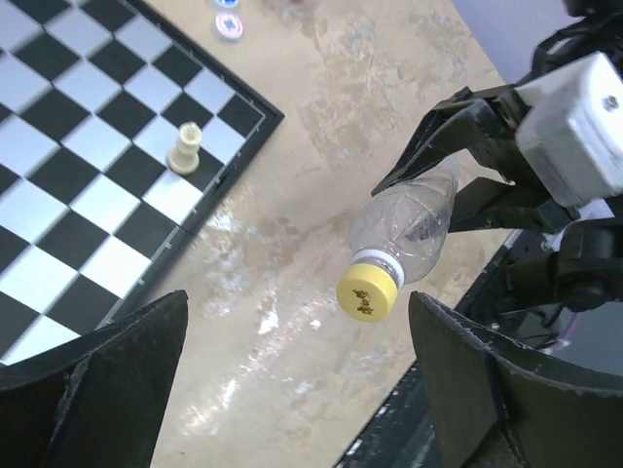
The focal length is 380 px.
Would a rightward sideways sweep of the gripper, in the camera's view, be the direction that could clip the bottle at 399,233? Yes
After spinning the image half a turn, is the chessboard at 102,80 on the left-hand side? No
